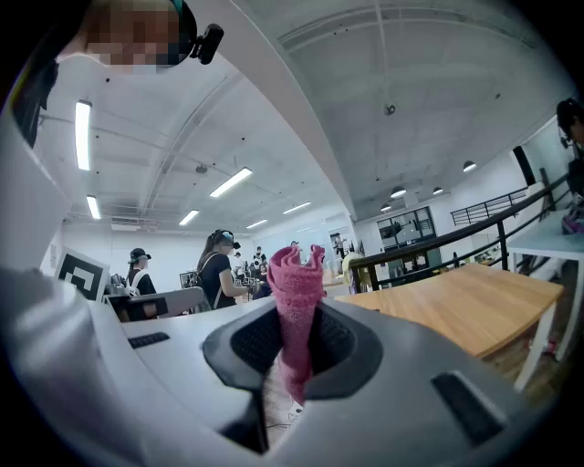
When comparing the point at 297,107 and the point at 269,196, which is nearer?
the point at 297,107

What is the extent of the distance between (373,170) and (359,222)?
8.247 ft

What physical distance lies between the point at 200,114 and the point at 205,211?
13.372 ft

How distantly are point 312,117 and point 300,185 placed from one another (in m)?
4.073

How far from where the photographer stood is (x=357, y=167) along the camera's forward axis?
391.7cm

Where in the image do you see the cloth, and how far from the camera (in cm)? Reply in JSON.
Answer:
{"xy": [297, 310], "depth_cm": 7.8}

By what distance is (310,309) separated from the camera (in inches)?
3.17

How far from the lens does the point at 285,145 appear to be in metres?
2.949

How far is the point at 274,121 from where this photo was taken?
2.252 metres

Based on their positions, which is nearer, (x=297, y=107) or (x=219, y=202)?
(x=297, y=107)

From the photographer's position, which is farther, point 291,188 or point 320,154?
point 291,188

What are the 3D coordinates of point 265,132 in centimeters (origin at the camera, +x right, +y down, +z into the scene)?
(-66.7, -197.8, 246.0)

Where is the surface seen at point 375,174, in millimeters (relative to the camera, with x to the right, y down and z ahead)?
(2826, -1939, 4382)

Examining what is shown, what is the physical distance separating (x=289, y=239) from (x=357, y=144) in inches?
171.26

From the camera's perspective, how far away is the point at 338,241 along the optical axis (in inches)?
216.21

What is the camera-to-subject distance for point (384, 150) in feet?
10.624

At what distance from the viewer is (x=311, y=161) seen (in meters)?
3.757

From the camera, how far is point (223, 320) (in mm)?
61
